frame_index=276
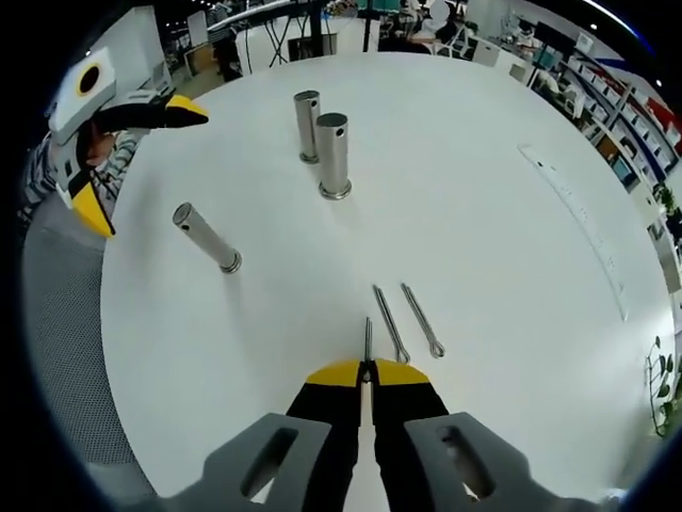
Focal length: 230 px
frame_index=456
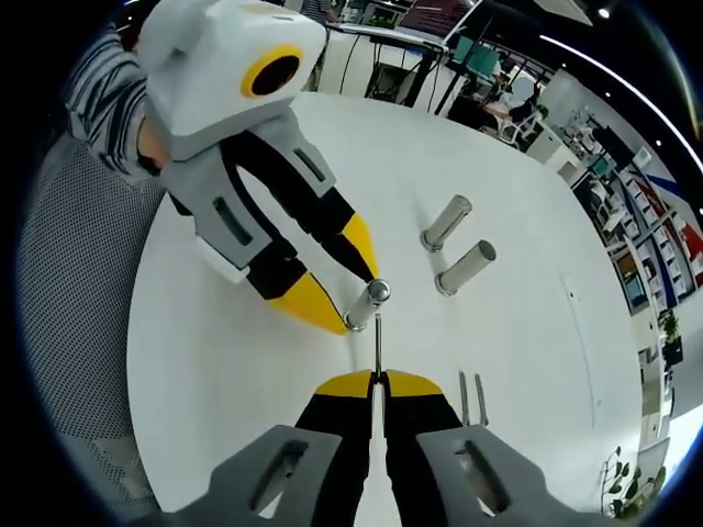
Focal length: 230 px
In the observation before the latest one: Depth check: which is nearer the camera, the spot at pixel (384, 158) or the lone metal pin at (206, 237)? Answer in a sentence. The lone metal pin at (206, 237) is the nearer one.
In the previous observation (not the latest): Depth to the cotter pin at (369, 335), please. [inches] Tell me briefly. Around 5.1 inches.
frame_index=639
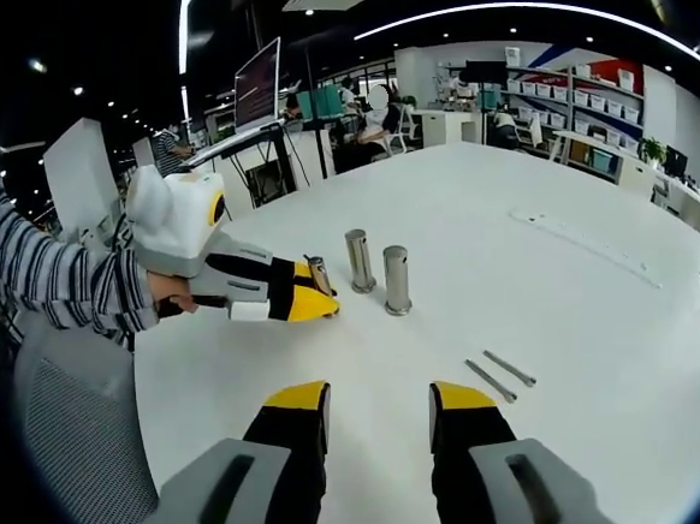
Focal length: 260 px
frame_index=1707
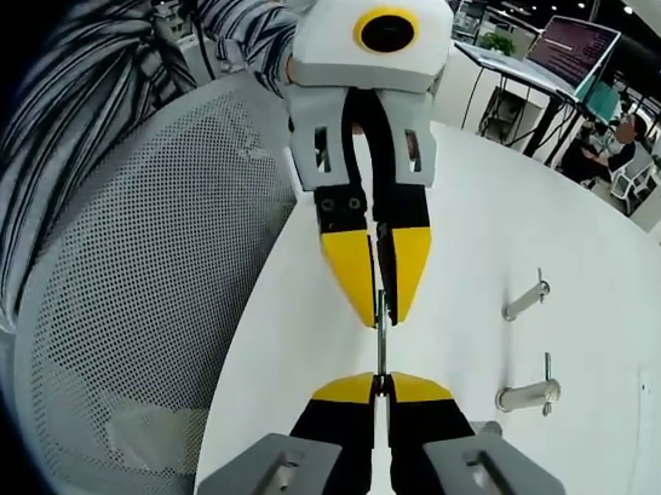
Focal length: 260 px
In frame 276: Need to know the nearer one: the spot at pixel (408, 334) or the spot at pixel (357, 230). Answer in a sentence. The nearer one is the spot at pixel (408, 334).
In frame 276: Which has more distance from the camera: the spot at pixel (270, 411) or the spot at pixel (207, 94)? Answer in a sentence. The spot at pixel (207, 94) is the farther one.
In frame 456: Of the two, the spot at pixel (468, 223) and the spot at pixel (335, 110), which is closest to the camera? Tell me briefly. The spot at pixel (468, 223), it seems.
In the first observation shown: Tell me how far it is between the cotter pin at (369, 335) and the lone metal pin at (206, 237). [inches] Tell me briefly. Looks like 4.4 inches.
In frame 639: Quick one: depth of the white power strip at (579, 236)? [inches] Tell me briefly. Looks like 11.2 inches.
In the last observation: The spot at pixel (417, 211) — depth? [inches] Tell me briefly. Estimated at 4.7 inches.
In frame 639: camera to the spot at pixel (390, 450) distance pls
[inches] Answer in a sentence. It's 5.2 inches away.
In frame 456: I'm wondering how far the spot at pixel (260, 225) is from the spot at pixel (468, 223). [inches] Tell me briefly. Around 10.1 inches.
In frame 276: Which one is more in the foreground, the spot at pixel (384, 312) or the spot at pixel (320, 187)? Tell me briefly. the spot at pixel (384, 312)
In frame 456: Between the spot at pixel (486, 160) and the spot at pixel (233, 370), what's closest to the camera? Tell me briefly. The spot at pixel (233, 370), I think.
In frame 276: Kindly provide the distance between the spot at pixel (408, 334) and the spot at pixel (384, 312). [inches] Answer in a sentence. They're about 0.8 inches apart.
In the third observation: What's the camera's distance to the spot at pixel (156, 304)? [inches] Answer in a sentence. I'd say 6.7 inches.
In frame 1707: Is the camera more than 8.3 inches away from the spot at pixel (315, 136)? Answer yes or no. No
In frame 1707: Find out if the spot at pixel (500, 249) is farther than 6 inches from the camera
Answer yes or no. Yes
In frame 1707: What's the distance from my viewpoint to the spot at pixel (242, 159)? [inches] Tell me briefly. Approximately 9.7 inches.
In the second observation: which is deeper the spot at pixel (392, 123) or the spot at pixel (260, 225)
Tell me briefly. Farther: the spot at pixel (392, 123)
